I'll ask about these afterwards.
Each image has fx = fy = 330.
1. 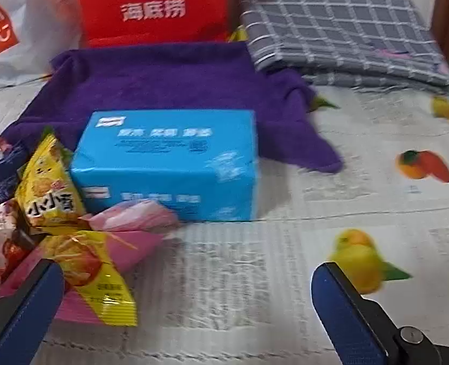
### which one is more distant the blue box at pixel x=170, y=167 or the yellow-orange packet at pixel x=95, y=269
The blue box.

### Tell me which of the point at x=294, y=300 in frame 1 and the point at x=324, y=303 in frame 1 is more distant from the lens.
The point at x=294, y=300 in frame 1.

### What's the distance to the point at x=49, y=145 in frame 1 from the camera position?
0.241 m.

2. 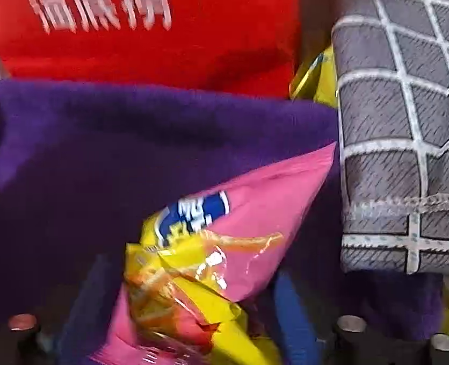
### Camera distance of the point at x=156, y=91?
0.192 m.

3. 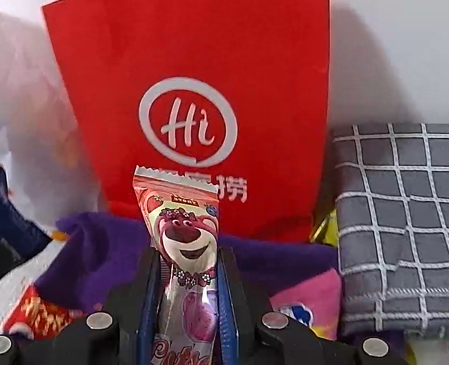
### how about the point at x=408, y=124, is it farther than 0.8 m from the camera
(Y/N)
N.

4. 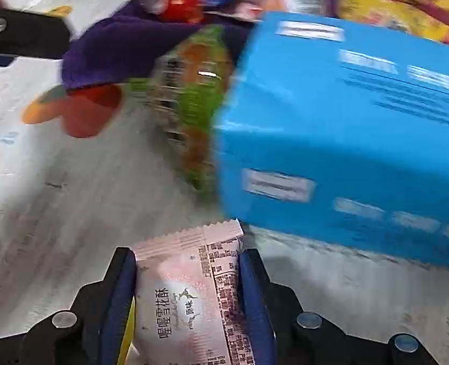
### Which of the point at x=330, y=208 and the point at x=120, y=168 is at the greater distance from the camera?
The point at x=120, y=168.

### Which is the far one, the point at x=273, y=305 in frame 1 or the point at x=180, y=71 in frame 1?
The point at x=180, y=71 in frame 1.

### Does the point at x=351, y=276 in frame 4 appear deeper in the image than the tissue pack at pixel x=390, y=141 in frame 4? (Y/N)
Y.

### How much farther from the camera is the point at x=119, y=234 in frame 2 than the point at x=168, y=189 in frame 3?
0.053 m.

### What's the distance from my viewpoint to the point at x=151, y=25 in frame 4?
0.187 m.

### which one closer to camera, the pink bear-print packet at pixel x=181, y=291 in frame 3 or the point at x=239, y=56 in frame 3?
The pink bear-print packet at pixel x=181, y=291 in frame 3.

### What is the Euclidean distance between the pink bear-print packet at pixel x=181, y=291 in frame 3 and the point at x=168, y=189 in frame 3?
0.044 m.

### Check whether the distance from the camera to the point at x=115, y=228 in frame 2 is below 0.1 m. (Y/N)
N.

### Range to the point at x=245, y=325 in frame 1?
0.218 m.

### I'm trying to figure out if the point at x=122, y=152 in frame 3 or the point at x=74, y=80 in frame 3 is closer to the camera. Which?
The point at x=74, y=80 in frame 3.

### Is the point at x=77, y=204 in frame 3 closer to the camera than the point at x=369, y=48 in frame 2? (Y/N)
N.

